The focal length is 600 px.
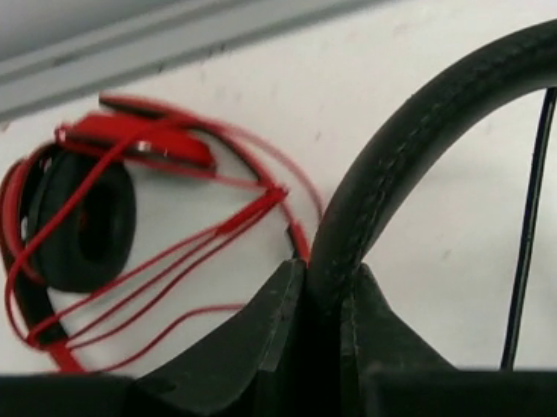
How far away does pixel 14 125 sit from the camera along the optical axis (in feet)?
1.454

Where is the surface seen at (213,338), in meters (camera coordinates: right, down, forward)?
(-0.010, 0.021, 0.097)

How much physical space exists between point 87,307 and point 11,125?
0.483ft

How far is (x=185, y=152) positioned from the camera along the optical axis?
333 mm

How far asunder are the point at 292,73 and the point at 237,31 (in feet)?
0.192

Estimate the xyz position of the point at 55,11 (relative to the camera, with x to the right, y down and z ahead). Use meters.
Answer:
(-0.160, -0.142, 0.446)

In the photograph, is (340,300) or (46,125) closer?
(340,300)

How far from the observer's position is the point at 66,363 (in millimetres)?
365

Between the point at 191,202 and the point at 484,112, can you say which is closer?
the point at 484,112

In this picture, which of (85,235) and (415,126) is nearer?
(415,126)

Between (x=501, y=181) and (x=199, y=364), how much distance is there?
296 millimetres

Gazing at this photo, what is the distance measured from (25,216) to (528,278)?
11.05 inches

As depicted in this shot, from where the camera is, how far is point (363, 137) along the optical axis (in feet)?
1.211

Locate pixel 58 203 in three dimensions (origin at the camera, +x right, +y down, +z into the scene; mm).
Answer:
(-113, -2, 322)

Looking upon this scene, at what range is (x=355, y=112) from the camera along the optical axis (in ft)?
1.224

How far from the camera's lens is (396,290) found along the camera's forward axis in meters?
0.350

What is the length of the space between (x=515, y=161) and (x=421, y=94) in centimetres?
24.9

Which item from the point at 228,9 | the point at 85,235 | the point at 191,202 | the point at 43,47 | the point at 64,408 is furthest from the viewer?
the point at 43,47

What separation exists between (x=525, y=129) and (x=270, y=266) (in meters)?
0.176

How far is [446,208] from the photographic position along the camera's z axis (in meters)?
0.348

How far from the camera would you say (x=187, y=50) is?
425 mm

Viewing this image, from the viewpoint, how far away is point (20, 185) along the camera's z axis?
329 mm

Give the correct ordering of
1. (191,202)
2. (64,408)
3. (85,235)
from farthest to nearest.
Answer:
1. (191,202)
2. (85,235)
3. (64,408)
